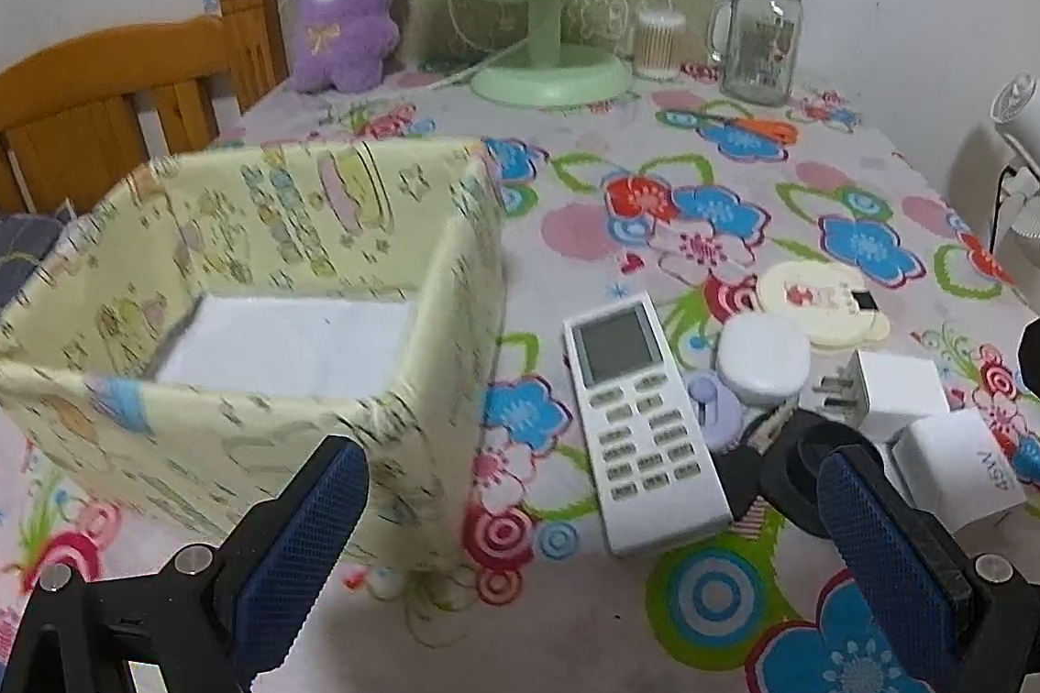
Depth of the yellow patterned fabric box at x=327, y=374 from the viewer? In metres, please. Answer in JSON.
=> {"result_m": 0.243}
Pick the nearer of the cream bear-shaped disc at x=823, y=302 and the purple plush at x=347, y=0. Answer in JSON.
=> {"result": "cream bear-shaped disc"}
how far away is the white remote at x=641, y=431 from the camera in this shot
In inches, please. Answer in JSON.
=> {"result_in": 8.2}
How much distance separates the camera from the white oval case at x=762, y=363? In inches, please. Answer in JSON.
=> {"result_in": 9.9}
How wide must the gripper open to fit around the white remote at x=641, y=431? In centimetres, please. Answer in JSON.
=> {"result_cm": 4.4}
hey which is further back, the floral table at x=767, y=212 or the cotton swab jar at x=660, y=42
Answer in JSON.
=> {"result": "cotton swab jar"}
